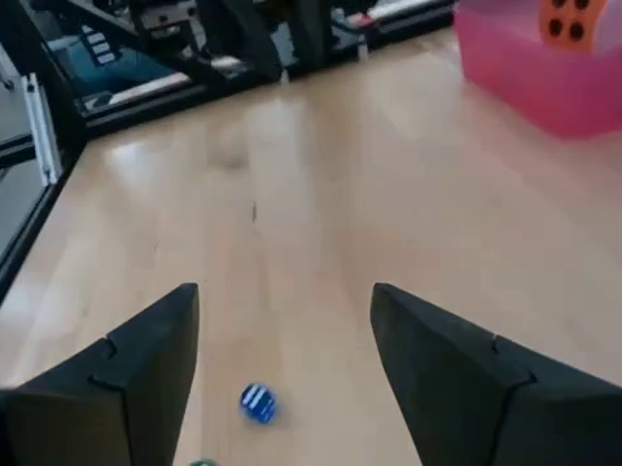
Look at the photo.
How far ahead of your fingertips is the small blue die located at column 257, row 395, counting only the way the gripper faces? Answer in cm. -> The small blue die located at column 257, row 395 is 7.0cm ahead.
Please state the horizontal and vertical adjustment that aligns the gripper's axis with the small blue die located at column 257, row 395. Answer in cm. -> The gripper should go 0.8cm to the left and 9.4cm down.
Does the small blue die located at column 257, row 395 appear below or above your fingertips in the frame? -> The small blue die located at column 257, row 395 appears below the fingertips in the frame.
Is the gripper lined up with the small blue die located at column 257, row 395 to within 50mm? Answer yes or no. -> no
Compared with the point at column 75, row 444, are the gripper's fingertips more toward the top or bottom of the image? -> The gripper's fingertips are closer to the top edge than the point at column 75, row 444.
